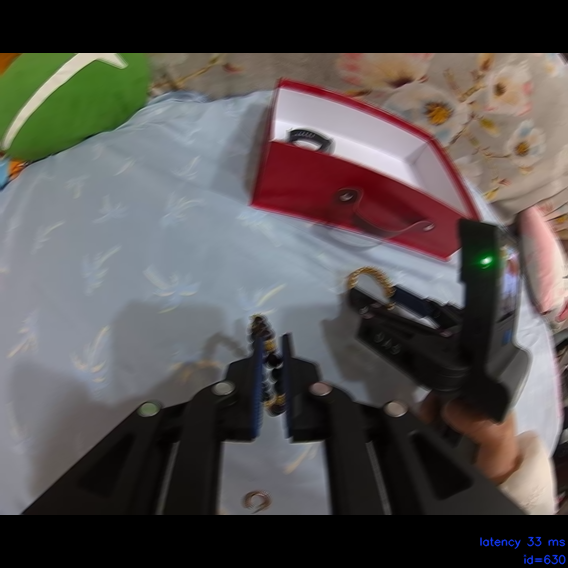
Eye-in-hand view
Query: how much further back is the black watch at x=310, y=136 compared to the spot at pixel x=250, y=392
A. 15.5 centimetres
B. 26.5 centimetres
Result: B. 26.5 centimetres
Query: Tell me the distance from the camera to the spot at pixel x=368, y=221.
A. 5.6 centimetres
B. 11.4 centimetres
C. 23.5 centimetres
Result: C. 23.5 centimetres
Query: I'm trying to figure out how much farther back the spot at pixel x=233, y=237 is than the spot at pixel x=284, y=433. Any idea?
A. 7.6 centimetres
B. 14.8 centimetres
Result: A. 7.6 centimetres
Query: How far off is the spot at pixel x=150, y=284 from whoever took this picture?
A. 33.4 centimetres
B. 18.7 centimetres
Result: B. 18.7 centimetres
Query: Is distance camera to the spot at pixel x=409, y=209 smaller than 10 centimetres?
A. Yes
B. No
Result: B. No
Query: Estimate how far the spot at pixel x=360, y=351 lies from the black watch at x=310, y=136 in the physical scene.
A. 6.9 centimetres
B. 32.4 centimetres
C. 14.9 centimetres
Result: B. 32.4 centimetres
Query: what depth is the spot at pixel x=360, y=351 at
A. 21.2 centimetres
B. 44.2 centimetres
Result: A. 21.2 centimetres
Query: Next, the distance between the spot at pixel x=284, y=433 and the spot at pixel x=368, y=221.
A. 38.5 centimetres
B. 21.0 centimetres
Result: B. 21.0 centimetres
